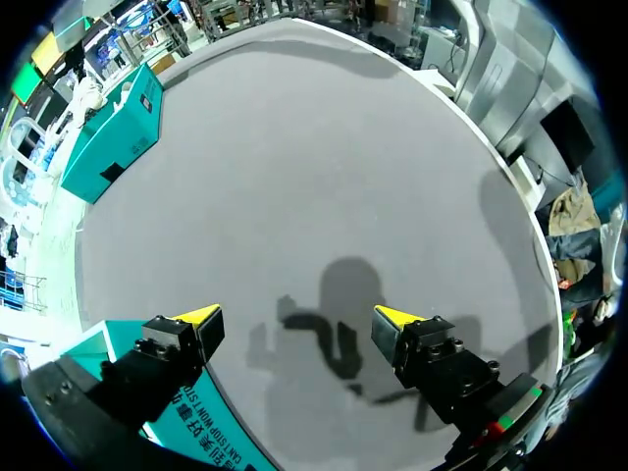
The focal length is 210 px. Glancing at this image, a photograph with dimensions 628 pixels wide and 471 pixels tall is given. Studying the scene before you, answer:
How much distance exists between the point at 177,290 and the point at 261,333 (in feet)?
0.473

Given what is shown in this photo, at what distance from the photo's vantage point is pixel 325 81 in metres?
0.350

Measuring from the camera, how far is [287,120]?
32.3cm

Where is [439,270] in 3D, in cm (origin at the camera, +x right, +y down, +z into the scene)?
(17.4, 4.8, 22.9)

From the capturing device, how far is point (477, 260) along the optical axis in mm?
224

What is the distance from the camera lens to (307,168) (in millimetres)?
289

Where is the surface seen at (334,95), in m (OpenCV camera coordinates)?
(0.054, -0.266, 0.333)

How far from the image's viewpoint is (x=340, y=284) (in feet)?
0.789

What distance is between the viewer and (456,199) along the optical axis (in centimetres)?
25.3

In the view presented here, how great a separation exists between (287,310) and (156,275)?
8.80 inches

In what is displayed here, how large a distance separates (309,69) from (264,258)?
17.12 inches

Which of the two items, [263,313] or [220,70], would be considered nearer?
[263,313]

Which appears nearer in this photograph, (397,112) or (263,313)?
(263,313)

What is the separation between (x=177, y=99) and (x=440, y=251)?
701 millimetres

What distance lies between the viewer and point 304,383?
0.684ft

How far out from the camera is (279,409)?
198mm

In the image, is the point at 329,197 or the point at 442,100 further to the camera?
the point at 442,100

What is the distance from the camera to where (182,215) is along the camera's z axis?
29.2 centimetres

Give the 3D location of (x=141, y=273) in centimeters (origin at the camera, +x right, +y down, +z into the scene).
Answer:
(-28.5, 6.9, 27.3)

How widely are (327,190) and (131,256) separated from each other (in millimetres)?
367

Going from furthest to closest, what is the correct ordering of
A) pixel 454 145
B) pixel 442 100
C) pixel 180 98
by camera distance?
pixel 180 98 > pixel 442 100 > pixel 454 145

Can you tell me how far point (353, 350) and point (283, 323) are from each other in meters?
0.092

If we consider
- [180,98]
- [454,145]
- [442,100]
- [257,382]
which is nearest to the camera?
[257,382]
